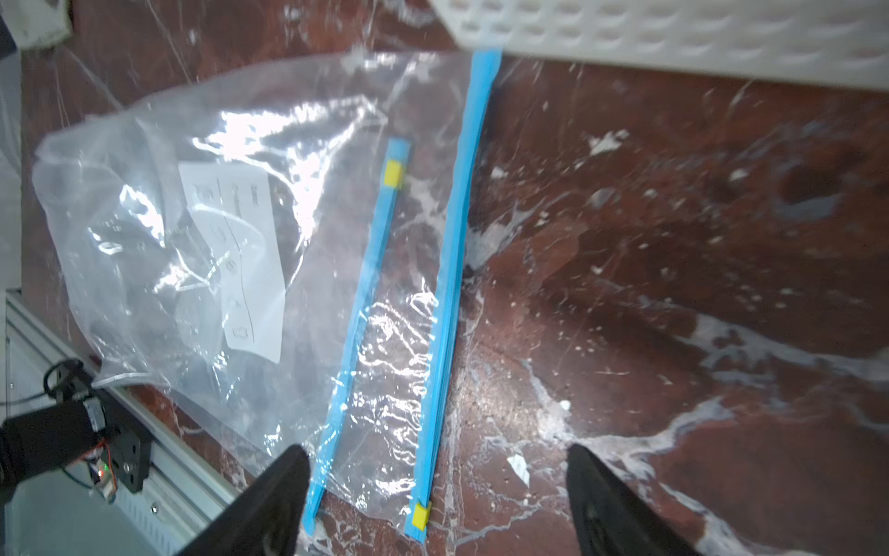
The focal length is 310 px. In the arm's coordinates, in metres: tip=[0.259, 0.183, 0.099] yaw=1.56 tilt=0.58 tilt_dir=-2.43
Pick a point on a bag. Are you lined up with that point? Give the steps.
Bag: pixel (307, 288)
Where the gripper would land: (497, 372)
Gap right in the image ≈ -0.138 m
Gap up in the image ≈ 0.040 m
Image right, in the arm's axes = (cos(yaw), sin(yaw)) = (cos(1.56), sin(1.56)) = (0.011, 1.000)
Image up, in the arm's axes = (-sin(yaw), cos(yaw)) = (-1.000, 0.011)
Move = gap right × image right + gap up × image up = -0.138 × (0.011, 1.000) + 0.040 × (-1.000, 0.011) = (-0.042, -0.138) m
Target = tip + move = (0.259, 0.183) + (-0.042, -0.138) = (0.217, 0.045) m
Length of the move = √((-0.042)² + (-0.138)²) = 0.144 m
Lined up (within 0.02 m)? 0.144 ≥ 0.02, so no
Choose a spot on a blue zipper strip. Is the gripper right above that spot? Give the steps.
Blue zipper strip: pixel (399, 147)
Where the gripper would land: (497, 372)
Gap right in the image ≈ -0.059 m
Gap up in the image ≈ 0.121 m
Image right, in the arm's axes = (cos(yaw), sin(yaw)) = (cos(1.56), sin(1.56)) = (0.011, 1.000)
Image up, in the arm's axes = (-sin(yaw), cos(yaw)) = (-1.000, 0.011)
Move = gap right × image right + gap up × image up = -0.059 × (0.011, 1.000) + 0.121 × (-1.000, 0.011) = (-0.122, -0.058) m
Target = tip + move = (0.259, 0.183) + (-0.122, -0.058) = (0.137, 0.125) m
Length of the move = √((-0.122)² + (-0.058)²) = 0.135 m
Lined up (within 0.02 m)? 0.135 ≥ 0.02, so no
